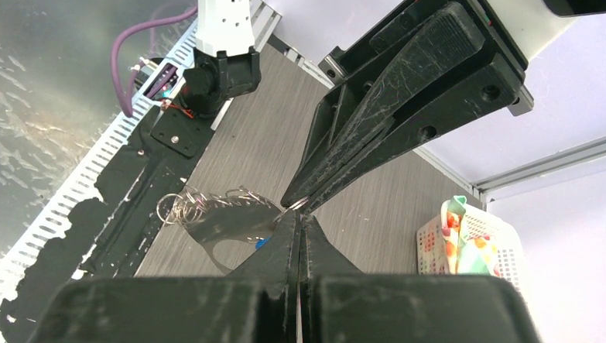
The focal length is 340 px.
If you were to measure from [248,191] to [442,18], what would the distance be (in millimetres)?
446

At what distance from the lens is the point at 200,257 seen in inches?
18.68

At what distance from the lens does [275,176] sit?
1.932 feet

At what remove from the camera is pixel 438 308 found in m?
0.032

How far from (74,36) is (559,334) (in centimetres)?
99.1

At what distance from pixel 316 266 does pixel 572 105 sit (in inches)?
33.30

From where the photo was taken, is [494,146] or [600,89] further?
[494,146]

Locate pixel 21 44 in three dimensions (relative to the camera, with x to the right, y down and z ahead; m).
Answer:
(-0.374, -0.168, 0.450)

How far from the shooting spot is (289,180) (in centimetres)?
60.2

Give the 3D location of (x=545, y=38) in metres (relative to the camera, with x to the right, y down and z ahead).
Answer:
(0.106, -0.058, 0.146)

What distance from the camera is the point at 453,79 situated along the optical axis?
0.151 metres

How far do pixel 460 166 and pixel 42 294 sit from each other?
37.47 inches

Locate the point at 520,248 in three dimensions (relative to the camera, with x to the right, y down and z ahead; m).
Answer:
(0.487, 0.174, 0.733)

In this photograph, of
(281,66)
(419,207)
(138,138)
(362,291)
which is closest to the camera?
(362,291)

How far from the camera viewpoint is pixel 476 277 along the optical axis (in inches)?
1.37

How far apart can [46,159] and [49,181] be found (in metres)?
0.030

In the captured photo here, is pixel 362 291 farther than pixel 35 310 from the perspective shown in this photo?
No

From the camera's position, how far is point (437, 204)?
0.801 meters

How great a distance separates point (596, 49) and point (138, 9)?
31.62 inches

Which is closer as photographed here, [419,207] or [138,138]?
[138,138]

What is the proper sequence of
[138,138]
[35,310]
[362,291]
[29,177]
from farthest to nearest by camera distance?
[138,138] → [29,177] → [35,310] → [362,291]

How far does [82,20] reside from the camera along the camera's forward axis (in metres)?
0.506

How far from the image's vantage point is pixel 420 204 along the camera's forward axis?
2.516 feet
